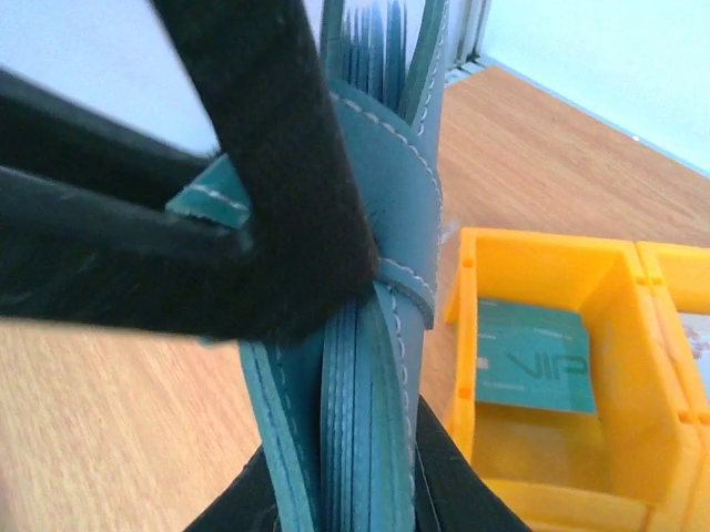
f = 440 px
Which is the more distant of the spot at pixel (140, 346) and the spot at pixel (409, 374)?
I'd go with the spot at pixel (140, 346).
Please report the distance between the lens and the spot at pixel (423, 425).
7.0 centimeters.
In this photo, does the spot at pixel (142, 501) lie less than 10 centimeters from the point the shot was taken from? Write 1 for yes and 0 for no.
0
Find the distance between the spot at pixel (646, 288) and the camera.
Its depth is about 27.2 centimeters.
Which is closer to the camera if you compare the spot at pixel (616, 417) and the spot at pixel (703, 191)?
That's the spot at pixel (616, 417).
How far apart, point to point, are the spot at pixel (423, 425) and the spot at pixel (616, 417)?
Close to 27.0 centimeters.
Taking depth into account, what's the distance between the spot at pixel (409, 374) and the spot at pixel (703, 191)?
approx 52.1 centimeters
